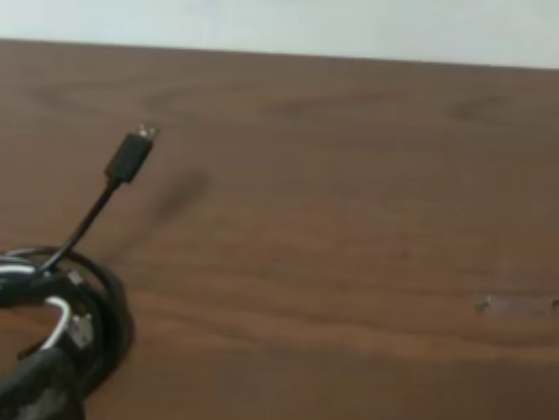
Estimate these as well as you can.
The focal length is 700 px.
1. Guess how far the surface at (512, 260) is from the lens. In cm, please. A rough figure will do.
about 37 cm
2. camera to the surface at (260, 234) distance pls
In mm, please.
about 412 mm
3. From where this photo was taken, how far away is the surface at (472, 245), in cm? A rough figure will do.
about 39 cm
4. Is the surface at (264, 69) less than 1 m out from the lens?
yes
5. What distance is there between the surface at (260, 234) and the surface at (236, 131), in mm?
about 125 mm
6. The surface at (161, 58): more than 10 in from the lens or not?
yes
